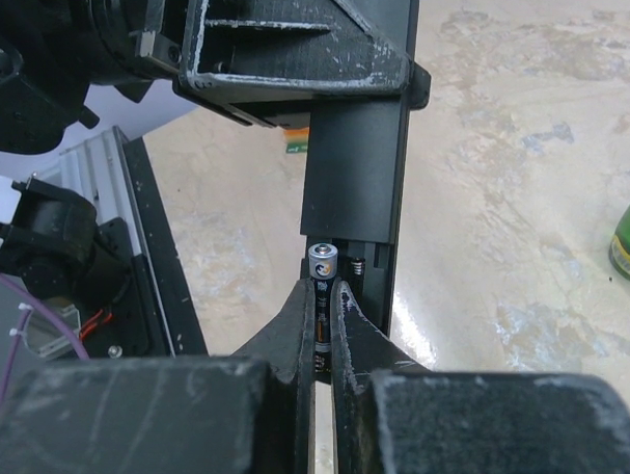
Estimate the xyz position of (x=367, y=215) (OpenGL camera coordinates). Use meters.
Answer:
(0.019, 0.007, -0.142)

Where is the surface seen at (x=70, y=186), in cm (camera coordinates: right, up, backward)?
(-35.4, 7.3, -59.7)

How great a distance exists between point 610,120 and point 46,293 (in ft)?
2.007

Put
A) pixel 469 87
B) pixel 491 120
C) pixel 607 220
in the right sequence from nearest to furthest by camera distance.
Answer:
1. pixel 607 220
2. pixel 491 120
3. pixel 469 87

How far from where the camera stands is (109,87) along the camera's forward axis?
593 millimetres

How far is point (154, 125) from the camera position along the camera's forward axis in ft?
2.163

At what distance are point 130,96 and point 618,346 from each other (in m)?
0.414

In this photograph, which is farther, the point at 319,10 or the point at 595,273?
the point at 595,273

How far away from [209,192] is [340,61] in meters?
0.414

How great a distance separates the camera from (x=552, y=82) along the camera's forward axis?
0.492 m

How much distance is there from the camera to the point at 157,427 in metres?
0.031

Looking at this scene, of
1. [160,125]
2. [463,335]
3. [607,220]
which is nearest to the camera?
[463,335]

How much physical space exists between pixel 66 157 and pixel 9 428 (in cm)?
71.0

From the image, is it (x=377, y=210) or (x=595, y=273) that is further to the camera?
(x=595, y=273)

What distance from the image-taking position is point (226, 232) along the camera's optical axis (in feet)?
1.596

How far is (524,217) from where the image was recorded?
40.5 cm

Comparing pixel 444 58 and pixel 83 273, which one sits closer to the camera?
pixel 83 273

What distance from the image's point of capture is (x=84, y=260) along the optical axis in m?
0.377

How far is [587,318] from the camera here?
13.40 inches

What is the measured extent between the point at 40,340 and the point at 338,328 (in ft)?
1.579

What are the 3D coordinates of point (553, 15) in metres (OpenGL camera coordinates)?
(0.335, 0.312, -0.559)

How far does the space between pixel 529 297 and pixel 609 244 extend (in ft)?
0.310

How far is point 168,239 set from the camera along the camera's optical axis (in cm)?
50.3
